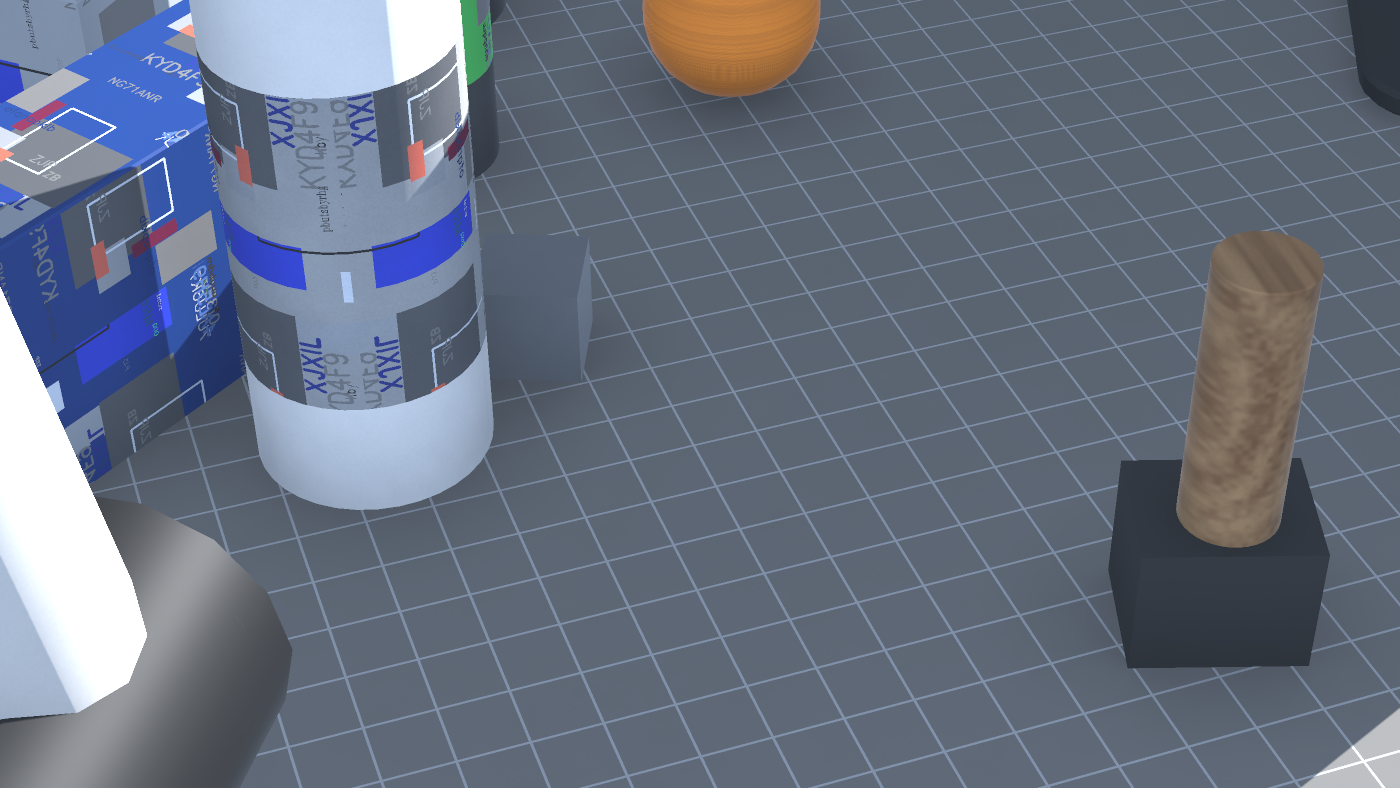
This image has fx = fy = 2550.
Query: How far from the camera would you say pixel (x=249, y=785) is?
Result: Somewhere near 70.4 cm.
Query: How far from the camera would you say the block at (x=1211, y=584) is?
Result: Somewhere near 71.6 cm.
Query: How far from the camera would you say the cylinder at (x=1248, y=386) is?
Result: Somewhere near 67.6 cm.
